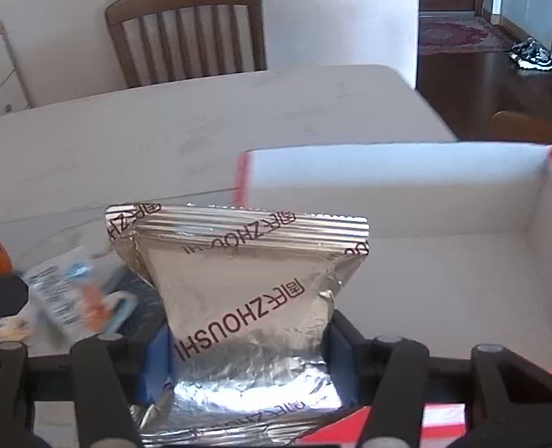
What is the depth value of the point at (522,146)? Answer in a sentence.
The estimated depth of the point at (522,146) from the camera is 0.321 m.
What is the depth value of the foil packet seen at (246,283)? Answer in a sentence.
The estimated depth of the foil packet seen at (246,283) from the camera is 0.119 m.
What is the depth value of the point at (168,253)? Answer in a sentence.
The estimated depth of the point at (168,253) from the camera is 0.119 m.
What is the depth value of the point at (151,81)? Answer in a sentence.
The estimated depth of the point at (151,81) from the camera is 1.179 m.
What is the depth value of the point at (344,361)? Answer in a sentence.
The estimated depth of the point at (344,361) from the camera is 0.106 m.
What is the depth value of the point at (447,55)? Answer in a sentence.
The estimated depth of the point at (447,55) from the camera is 2.146 m.
